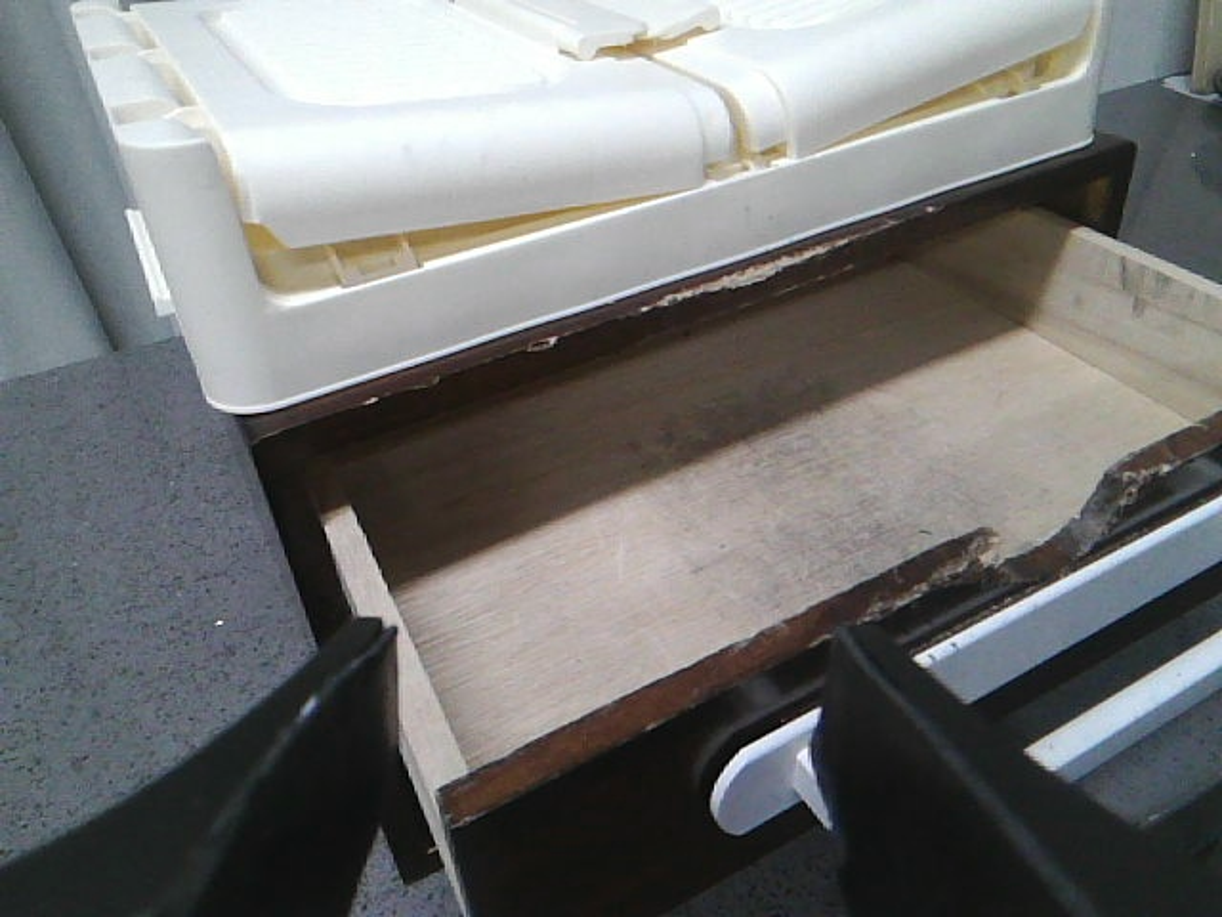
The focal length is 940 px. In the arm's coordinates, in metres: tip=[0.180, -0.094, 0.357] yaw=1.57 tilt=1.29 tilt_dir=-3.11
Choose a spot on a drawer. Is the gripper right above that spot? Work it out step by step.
Drawer: at (613, 553)
Going straight down, the gripper lands: below the picture
Gap right in the picture ≈ -0.008 m
Gap up in the picture ≈ 0.155 m
Picture right, in the arm's axes = (cos(yaw), sin(yaw)) = (cos(1.57), sin(1.57)) = (0.001, 1.000)
Picture up, in the arm's axes = (-sin(yaw), cos(yaw)) = (-1.000, 0.001)
Move = gap right × picture right + gap up × picture up = -0.008 × (0.001, 1.000) + 0.155 × (-1.000, 0.001) = (-0.155, -0.008) m
New position = tip + move = (0.180, -0.094) + (-0.155, -0.008) = (0.025, -0.102) m
Distance to move = √((-0.155)² + (-0.008)²) = 0.155 m
Lined up (within 0.02 m)? 0.155 ≥ 0.02, so no
